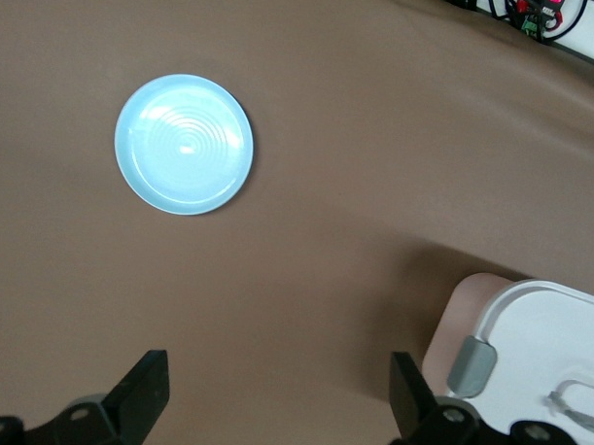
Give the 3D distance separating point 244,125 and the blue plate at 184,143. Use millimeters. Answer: Around 87 millimeters, point to point.
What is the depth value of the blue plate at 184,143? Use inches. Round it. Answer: Roughly 20 inches from the viewpoint.
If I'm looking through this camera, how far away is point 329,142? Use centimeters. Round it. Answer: Depth: 53 centimeters.
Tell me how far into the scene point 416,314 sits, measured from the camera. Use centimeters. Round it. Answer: It's roughly 56 centimeters from the lens.
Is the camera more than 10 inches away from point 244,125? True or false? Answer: True.
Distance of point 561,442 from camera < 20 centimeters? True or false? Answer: True.
